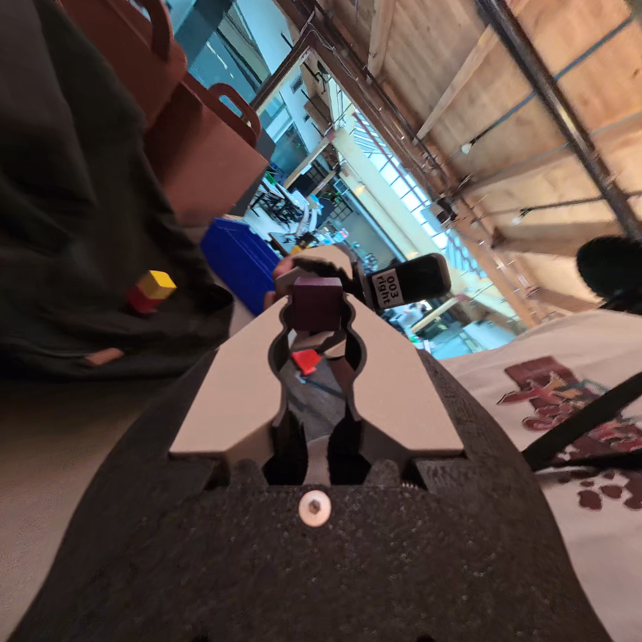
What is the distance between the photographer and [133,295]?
334 mm

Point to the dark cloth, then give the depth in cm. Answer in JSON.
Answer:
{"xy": [69, 208], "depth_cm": 22.3}

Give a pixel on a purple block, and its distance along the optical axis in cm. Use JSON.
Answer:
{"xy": [316, 303], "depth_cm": 13.7}

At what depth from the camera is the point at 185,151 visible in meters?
0.461

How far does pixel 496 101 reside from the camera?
2.960 m

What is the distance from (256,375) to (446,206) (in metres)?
5.346

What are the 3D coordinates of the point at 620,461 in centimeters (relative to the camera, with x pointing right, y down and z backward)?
(21.3, 10.0, -19.1)

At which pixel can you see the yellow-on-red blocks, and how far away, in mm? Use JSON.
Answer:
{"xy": [152, 291], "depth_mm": 328}

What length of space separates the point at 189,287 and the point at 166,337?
0.124 metres

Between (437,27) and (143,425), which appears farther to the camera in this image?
(437,27)

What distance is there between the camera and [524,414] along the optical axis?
0.257 m

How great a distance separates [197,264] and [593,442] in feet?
1.655

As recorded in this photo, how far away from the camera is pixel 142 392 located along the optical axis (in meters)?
0.333

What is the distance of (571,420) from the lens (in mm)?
225

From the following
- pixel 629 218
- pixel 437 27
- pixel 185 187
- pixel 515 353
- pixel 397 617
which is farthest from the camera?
pixel 437 27

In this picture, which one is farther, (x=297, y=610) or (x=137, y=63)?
(x=137, y=63)

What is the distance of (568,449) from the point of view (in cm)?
21.4

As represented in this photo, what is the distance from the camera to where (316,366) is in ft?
11.302

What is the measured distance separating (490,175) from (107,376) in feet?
16.838

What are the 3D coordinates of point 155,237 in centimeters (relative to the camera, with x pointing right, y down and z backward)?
(-24.1, -12.2, -39.1)
